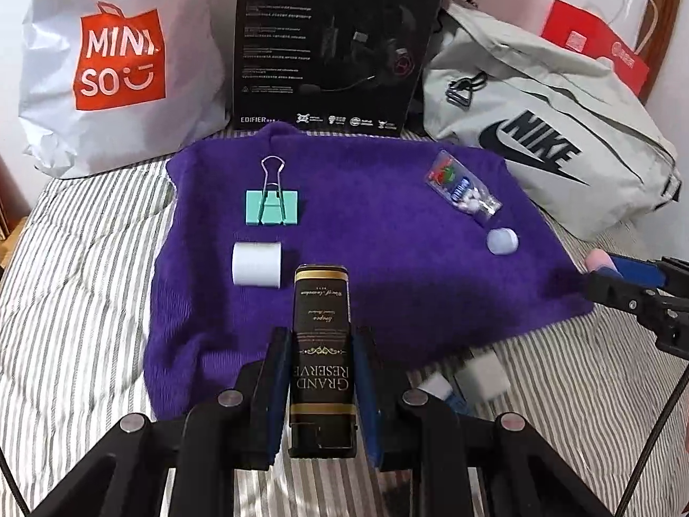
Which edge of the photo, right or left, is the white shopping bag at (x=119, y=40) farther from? Right
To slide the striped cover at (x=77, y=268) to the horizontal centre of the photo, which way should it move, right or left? Right
